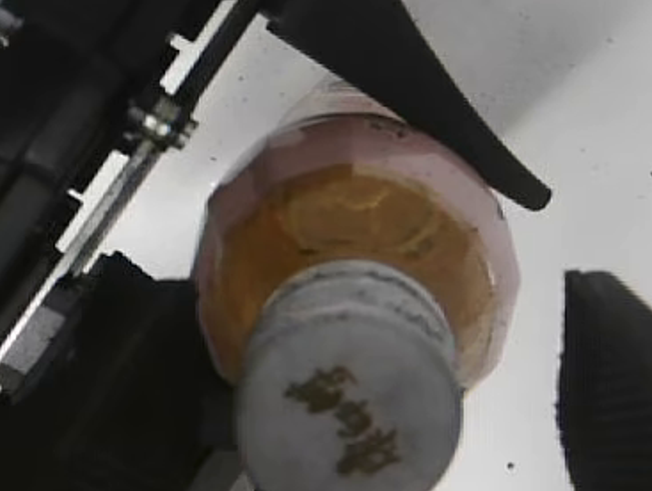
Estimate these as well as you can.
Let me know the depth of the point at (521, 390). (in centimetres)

34.4cm

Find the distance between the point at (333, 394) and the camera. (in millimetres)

115mm

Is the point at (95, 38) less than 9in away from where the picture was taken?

yes

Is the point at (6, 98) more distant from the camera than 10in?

no

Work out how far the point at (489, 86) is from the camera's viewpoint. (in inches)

12.4in

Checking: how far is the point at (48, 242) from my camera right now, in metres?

0.174m

